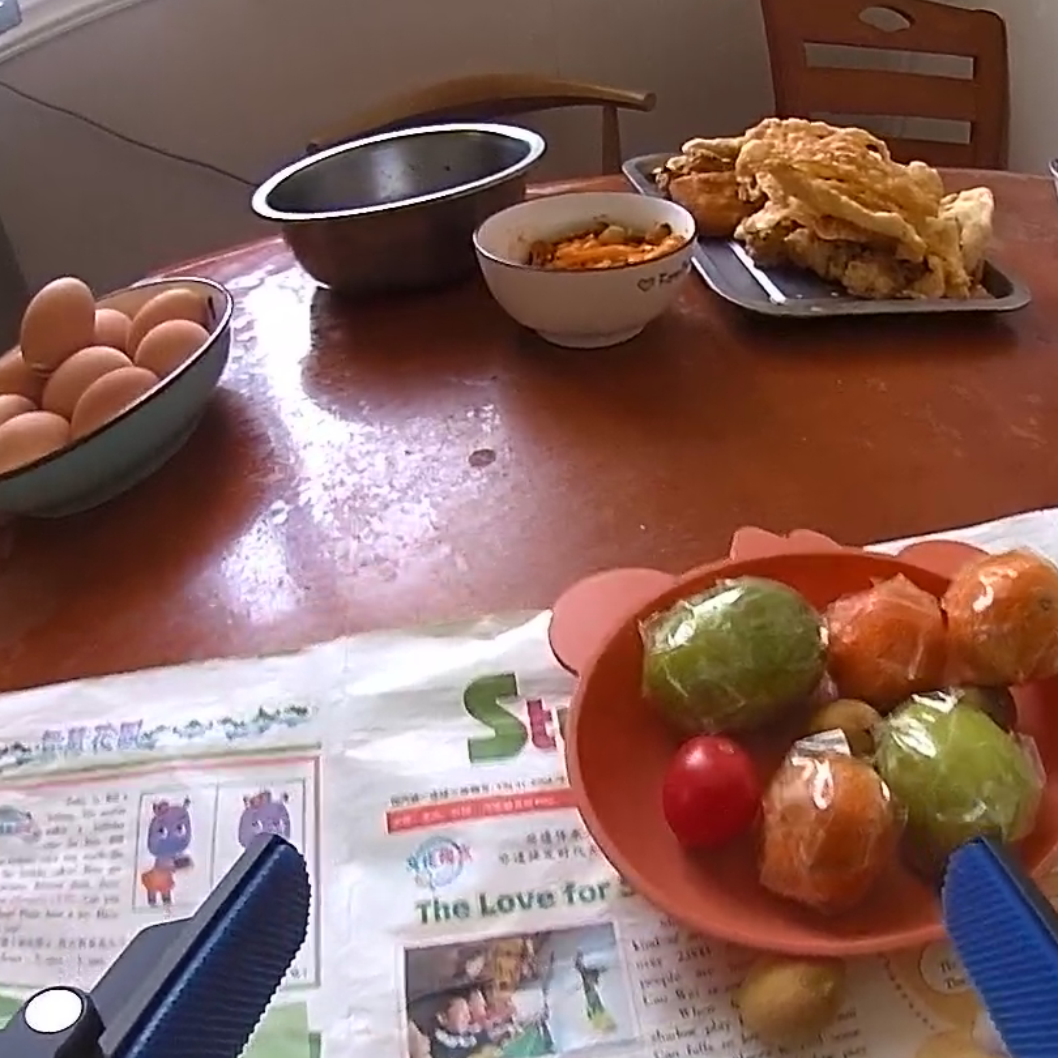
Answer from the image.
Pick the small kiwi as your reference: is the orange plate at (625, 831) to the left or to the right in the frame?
left

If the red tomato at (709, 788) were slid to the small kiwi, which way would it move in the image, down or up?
down

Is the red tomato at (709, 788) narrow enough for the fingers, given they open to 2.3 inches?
yes

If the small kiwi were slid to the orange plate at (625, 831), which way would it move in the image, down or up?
up

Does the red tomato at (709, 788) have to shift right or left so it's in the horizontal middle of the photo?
left

